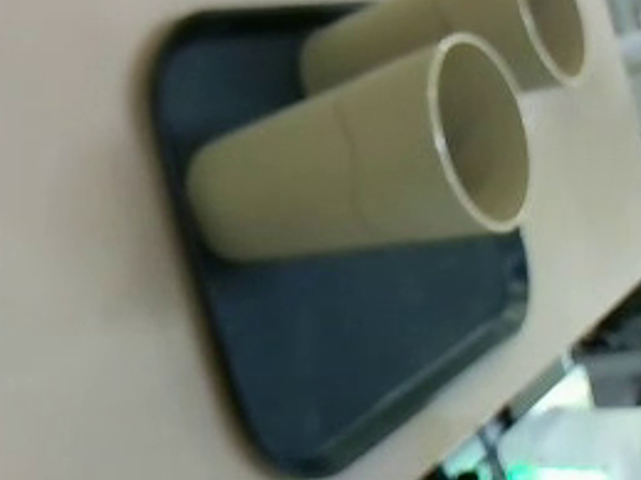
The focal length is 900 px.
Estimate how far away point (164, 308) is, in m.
0.426
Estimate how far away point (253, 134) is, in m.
0.423
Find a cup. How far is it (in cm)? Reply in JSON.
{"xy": [412, 154], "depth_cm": 35.3}
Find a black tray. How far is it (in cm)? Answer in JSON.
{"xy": [335, 342], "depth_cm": 52.0}
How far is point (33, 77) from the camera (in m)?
0.387
